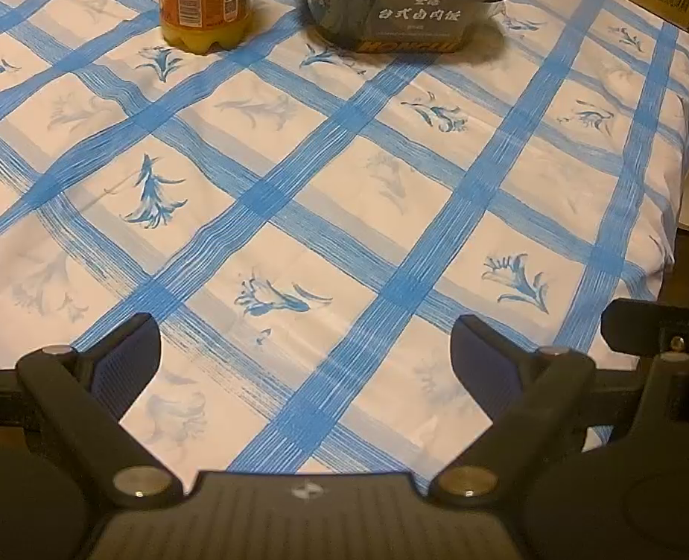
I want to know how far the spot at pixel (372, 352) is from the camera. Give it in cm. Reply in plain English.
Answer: Looks like 33.8 cm.
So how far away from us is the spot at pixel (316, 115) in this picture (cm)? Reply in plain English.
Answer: Roughly 43.7 cm from the viewpoint.
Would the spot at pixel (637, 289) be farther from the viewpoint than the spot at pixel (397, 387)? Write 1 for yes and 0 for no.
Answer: 1
